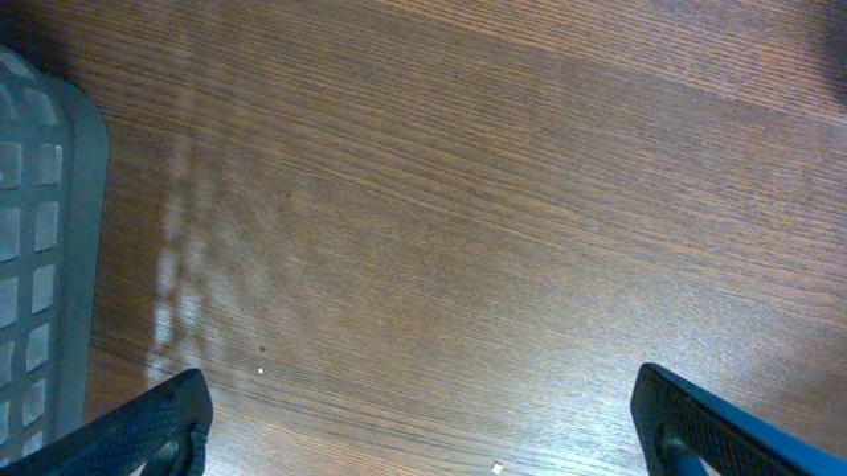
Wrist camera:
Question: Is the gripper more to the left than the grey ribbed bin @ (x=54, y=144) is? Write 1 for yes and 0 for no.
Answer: 0

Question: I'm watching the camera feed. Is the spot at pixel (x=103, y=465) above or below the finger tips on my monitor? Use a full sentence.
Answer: The spot at pixel (x=103, y=465) appears below the finger tips in the 2D image.

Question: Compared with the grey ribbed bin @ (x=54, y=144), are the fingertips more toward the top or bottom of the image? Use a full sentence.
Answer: The fingertips are nearer the bottom of the image than the grey ribbed bin @ (x=54, y=144).

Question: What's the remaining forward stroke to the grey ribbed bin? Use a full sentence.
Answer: Measured along the approach axis, the fingertips are short of the grey ribbed bin by 153 millimetres.

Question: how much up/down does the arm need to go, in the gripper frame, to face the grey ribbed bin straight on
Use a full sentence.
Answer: In the gripper frame, the vertical correction needed to align with the grey ribbed bin is 18 millimetres up.

